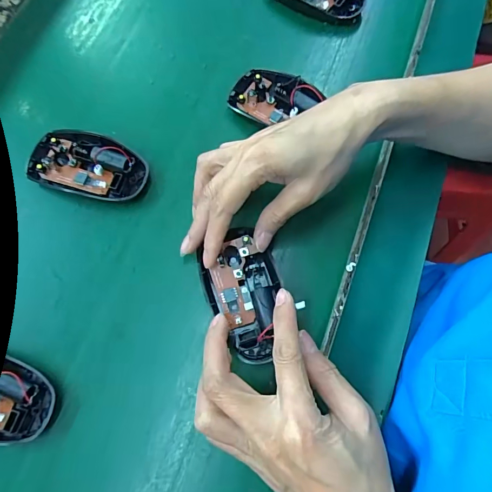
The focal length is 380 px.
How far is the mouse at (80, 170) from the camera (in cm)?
34.0
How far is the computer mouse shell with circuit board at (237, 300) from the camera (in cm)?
29.2
